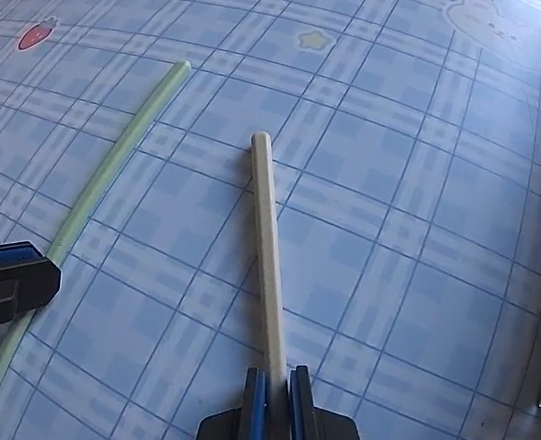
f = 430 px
### What's the camera depth reading for the point at (x=341, y=319)? [cm]
13.4 cm

### Of the point at (x=497, y=184) and the point at (x=18, y=272), which is a longer way from the camera?
The point at (x=497, y=184)

### how far is it the cream chopstick at (x=267, y=240) to the point at (x=289, y=315)
[cm]
2.7 cm

### Depth reading at the cream chopstick at (x=267, y=240)? [cm]
14.4 cm

### Does the camera see the point at (x=54, y=220) at a greater distance than the point at (x=289, y=315)? Write 1 for yes and 0 for no.
1

### what depth is the point at (x=481, y=438) at
[cm]
11.2 cm

### the camera and the point at (x=177, y=338) more than 20 cm apart? Write 1 for yes and 0 for no.
0

